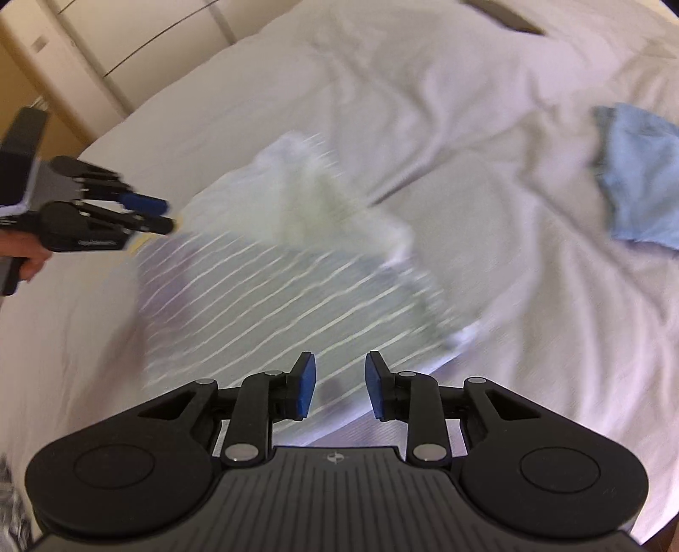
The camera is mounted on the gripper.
If I drew a straight line from the surface at column 569, row 145 to the bed at column 488, row 126, how long would it be? Answer "unknown" if you can't see it.

roughly 9.6cm

Can you see the striped garment?

yes

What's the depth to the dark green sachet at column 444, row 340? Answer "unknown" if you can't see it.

unknown

